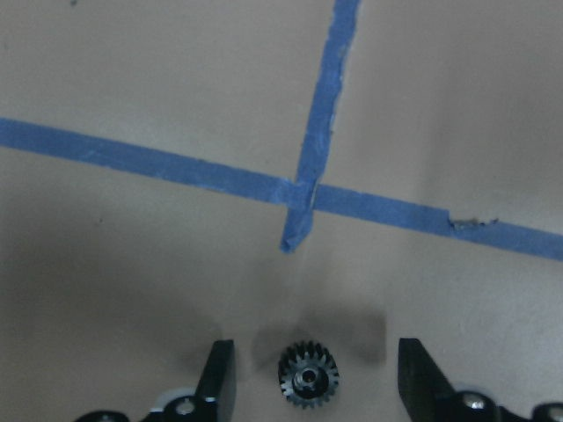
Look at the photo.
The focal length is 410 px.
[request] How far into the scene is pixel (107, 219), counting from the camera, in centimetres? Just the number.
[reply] 14.9
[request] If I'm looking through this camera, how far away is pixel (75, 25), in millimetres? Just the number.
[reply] 142
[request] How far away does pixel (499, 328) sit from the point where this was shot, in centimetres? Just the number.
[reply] 16.1
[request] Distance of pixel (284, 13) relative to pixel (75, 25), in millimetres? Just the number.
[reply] 73
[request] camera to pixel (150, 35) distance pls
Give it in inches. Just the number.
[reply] 5.6
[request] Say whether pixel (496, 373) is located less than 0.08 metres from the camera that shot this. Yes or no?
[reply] No
